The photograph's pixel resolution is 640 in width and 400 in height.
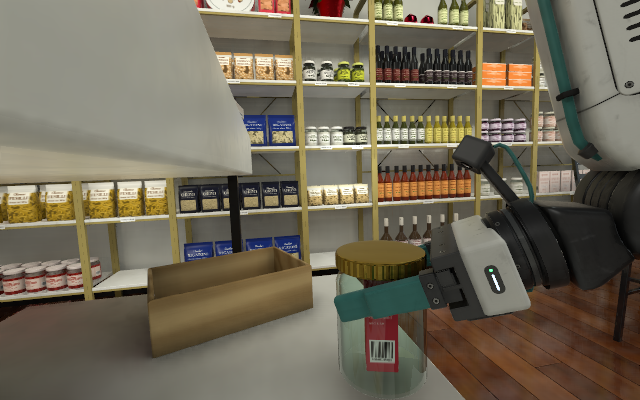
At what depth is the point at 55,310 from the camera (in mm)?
471

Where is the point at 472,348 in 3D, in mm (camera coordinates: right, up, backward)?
(657, -639, -1214)

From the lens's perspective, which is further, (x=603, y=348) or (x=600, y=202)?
(x=603, y=348)

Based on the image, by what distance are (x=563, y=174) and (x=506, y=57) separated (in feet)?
3.47

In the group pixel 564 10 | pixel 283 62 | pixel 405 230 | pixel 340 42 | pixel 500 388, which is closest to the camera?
pixel 564 10

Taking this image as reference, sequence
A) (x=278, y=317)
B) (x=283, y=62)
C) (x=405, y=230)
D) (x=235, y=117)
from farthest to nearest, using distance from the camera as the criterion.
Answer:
(x=405, y=230) → (x=283, y=62) → (x=278, y=317) → (x=235, y=117)

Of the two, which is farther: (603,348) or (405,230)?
(405,230)

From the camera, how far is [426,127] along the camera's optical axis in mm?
1925

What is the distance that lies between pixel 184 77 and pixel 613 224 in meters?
0.26

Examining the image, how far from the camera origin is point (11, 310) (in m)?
1.75

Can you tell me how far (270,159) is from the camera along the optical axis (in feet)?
6.74

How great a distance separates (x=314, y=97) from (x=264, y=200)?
882 mm

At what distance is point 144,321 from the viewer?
423mm

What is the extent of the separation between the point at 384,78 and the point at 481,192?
1078 mm

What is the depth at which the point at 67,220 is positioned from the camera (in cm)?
154.9

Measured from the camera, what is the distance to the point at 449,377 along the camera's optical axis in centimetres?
105.0

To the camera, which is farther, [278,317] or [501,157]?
[501,157]

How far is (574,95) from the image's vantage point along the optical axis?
0.622ft

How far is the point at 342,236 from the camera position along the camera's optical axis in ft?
7.24

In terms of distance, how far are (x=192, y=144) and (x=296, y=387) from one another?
26.6 centimetres

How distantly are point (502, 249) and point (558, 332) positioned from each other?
1.61 m

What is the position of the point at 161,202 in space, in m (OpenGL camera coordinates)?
(-0.919, -0.014, -1.636)

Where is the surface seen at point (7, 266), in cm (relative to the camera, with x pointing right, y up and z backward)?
(-181.7, -38.7, -164.0)
